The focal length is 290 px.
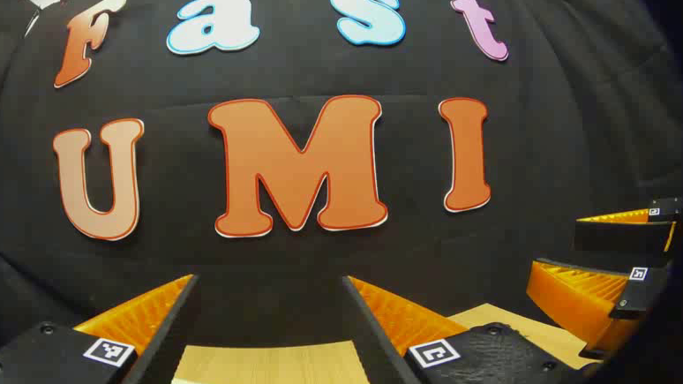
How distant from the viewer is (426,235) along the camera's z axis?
449 mm

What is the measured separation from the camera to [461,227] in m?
0.47

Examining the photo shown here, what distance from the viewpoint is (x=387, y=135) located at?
420 millimetres

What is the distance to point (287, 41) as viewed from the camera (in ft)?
1.27

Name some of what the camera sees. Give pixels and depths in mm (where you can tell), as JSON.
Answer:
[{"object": "black cloth wall", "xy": [272, 257], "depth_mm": 400}, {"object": "wooden table", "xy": [315, 380]}]

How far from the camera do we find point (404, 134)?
0.43 meters

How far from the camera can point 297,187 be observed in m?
0.39

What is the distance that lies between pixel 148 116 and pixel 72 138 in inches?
6.78

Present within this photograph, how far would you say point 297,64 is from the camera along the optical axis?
392 millimetres

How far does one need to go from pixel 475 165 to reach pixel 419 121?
0.463 feet

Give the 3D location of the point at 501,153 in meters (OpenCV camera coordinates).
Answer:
(0.323, -0.073, 0.484)

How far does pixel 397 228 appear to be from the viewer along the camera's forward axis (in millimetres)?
436

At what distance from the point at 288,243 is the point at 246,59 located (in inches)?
13.05

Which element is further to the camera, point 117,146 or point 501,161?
point 501,161

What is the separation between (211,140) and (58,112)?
0.35 m

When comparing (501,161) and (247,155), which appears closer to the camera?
(247,155)

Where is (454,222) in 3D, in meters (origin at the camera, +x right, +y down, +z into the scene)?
(0.200, 0.062, 0.460)
